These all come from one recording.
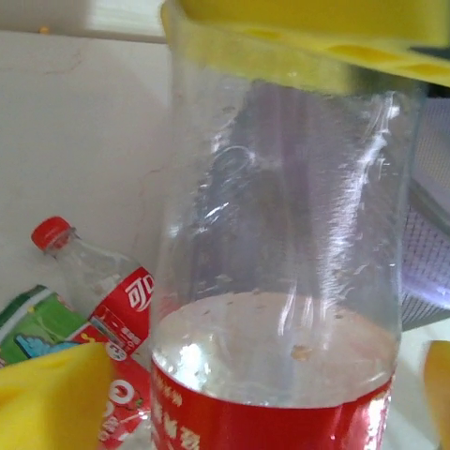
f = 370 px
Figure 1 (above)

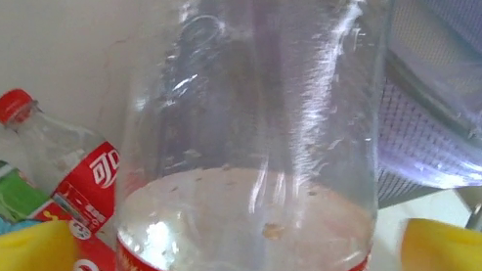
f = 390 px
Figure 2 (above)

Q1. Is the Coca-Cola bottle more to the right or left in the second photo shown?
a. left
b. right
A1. a

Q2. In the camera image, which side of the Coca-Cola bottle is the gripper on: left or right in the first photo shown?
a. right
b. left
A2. a

